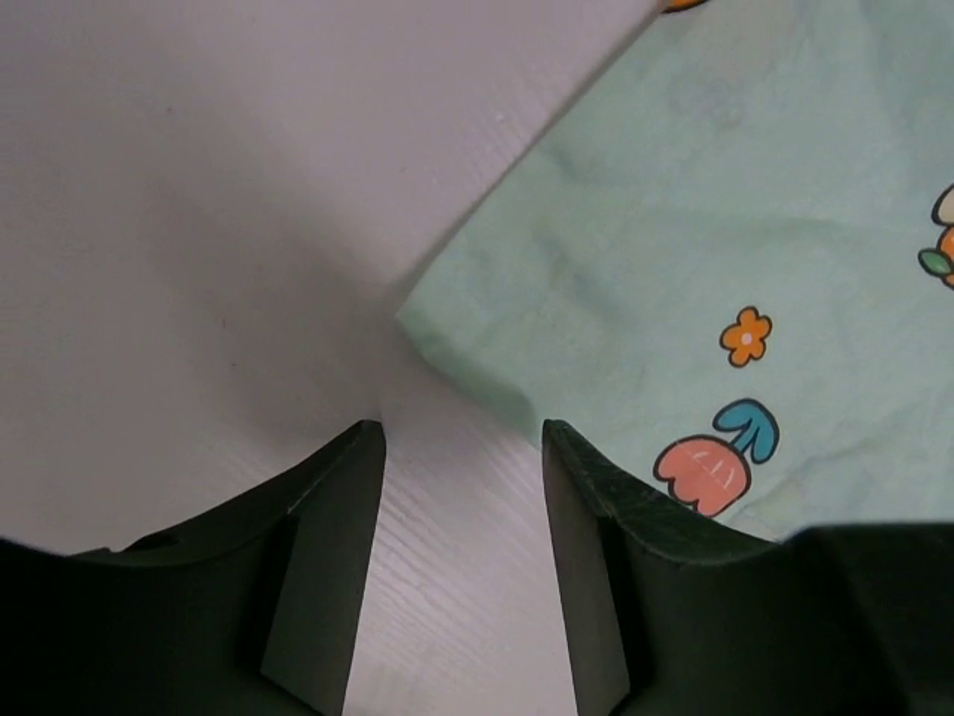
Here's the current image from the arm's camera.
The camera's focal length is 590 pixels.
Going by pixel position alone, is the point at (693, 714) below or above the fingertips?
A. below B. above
A
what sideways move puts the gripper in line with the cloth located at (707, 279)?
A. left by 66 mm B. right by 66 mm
B
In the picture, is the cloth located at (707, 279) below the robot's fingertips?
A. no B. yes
A
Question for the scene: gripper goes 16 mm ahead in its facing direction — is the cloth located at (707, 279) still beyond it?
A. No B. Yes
B
